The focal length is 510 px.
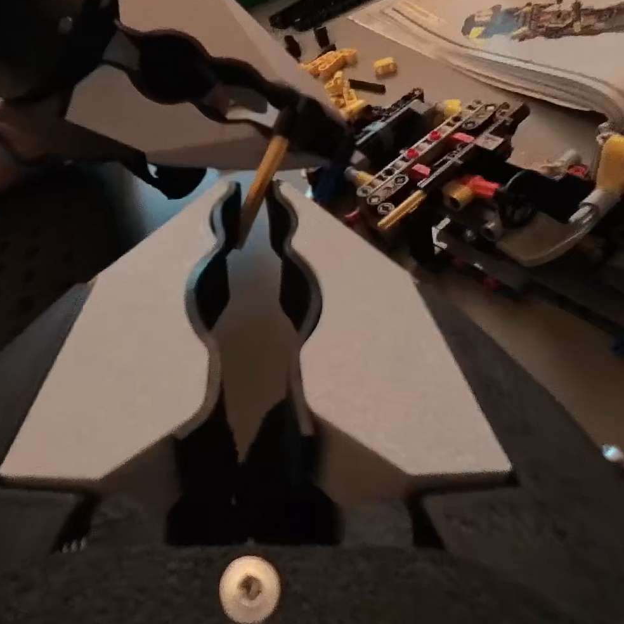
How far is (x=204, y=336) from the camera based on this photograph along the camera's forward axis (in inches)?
3.63

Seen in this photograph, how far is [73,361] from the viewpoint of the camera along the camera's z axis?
0.255 feet

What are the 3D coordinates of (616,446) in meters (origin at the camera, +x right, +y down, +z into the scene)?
(0.092, 0.039, 0.177)

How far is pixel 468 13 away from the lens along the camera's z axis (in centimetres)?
36.7

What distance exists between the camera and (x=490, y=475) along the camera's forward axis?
2.76 inches

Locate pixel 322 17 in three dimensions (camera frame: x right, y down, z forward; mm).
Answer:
(9, -264, 426)

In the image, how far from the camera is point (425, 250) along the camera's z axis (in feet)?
0.74

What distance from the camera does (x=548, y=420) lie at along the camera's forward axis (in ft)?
0.25

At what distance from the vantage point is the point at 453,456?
0.234 feet

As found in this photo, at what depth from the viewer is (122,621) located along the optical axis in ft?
0.17

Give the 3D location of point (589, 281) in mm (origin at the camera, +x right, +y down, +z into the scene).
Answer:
(102, -13, 203)

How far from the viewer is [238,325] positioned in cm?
24.0

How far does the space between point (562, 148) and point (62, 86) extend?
23.6 centimetres
